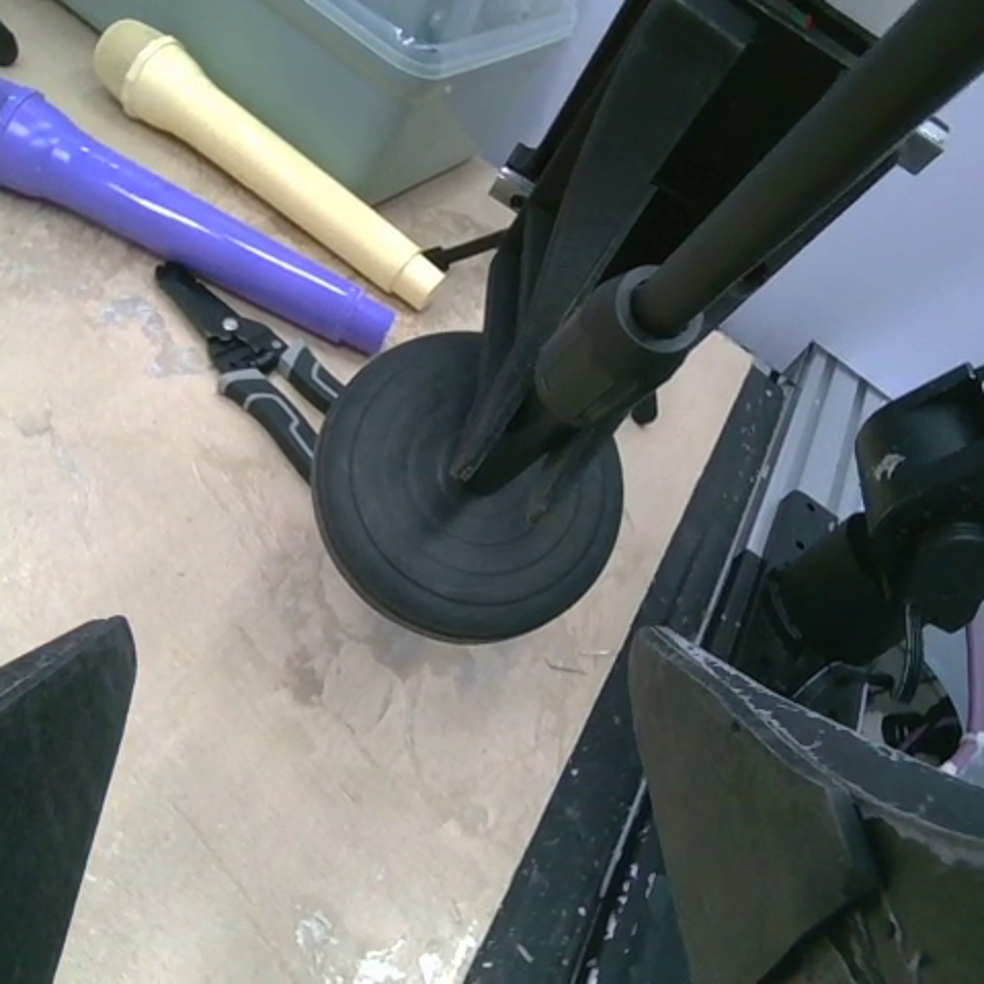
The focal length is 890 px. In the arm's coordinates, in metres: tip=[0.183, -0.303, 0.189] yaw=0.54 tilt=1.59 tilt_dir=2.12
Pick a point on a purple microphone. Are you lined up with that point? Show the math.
Purple microphone: at (11, 134)
Going straight down, the gripper lands at: (182, 943)
Offset right in the picture: about -0.148 m
Offset up in the picture: about 0.316 m
Picture right, in the arm's axes = (cos(yaw), sin(yaw)) = (cos(0.54), sin(0.54)) = (0.858, 0.514)
Picture up, in the arm's axes = (-sin(yaw), cos(yaw)) = (-0.514, 0.858)
Move = offset right * picture right + offset up * picture up = -0.148 * (0.858, 0.514) + 0.316 * (-0.514, 0.858) = (-0.289, 0.195) m
Goal = tip + move = (0.183, -0.303) + (-0.289, 0.195) = (-0.106, -0.108) m
Length of the move = sqrt((-0.289)^2 + 0.195^2) = 0.349 m
Lined up (within 0.02 m)? 0.349 >= 0.02, so no
